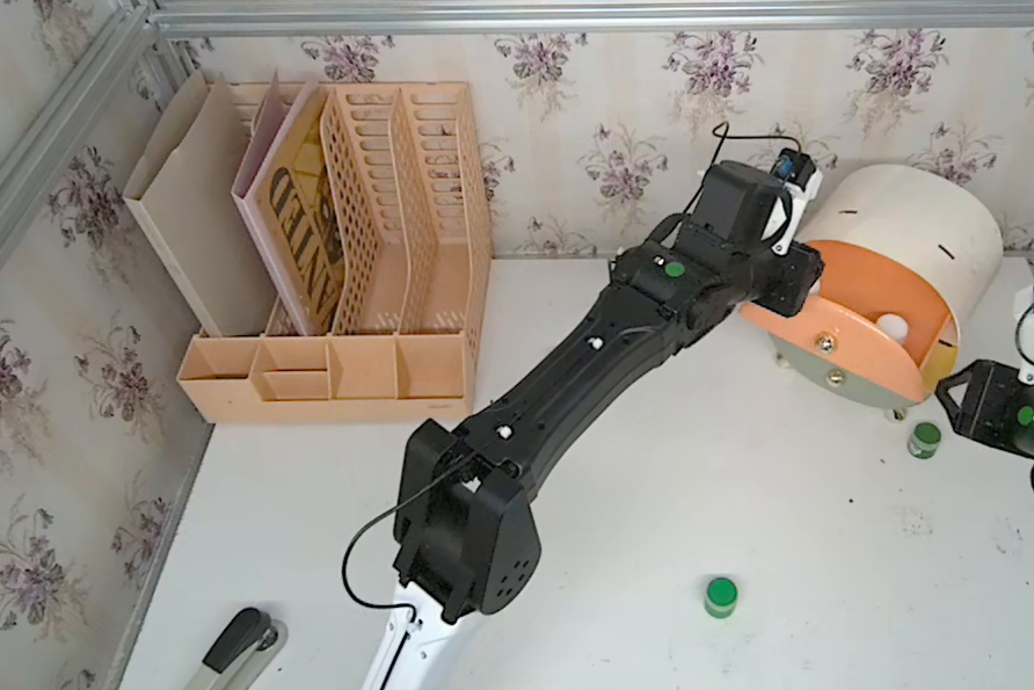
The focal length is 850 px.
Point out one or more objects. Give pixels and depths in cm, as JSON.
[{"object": "green paint can", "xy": [722, 592], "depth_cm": 88.1}, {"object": "beige desk file organizer", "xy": [378, 238], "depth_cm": 121.7}, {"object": "green paint can near cabinet", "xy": [922, 444], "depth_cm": 100.2}]
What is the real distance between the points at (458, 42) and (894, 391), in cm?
65.8
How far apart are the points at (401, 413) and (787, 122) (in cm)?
62.1
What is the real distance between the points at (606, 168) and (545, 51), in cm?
18.9
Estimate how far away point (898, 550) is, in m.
0.952
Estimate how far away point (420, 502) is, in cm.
58.2
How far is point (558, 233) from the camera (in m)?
1.242
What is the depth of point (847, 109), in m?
1.105
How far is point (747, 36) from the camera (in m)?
1.033
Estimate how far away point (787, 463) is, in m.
1.056
